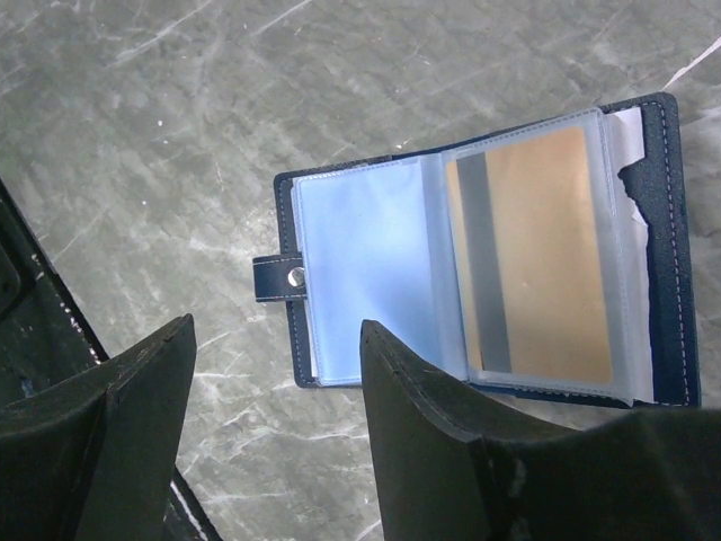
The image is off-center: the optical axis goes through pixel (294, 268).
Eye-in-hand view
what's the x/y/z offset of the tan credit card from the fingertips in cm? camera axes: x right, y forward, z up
(8.8, 2.9, 4.9)
